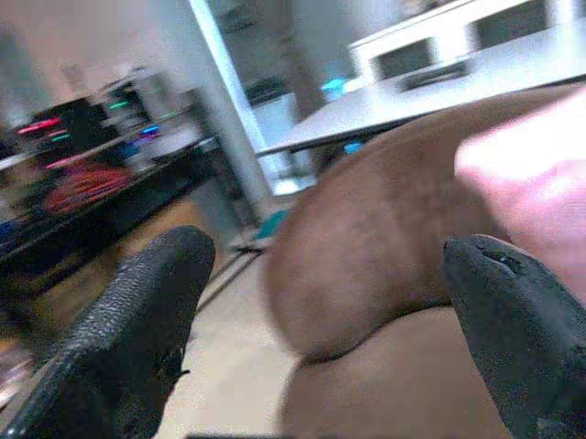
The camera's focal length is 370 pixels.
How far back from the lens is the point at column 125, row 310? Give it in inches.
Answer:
approx. 2.5 inches
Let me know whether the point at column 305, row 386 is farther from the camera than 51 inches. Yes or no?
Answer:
no
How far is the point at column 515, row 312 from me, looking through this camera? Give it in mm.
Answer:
approx. 69 millimetres
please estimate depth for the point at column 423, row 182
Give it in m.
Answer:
approx. 0.730 metres
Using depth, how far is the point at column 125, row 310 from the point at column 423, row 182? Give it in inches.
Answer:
approx. 28.6 inches
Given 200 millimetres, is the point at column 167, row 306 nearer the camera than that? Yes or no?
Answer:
yes
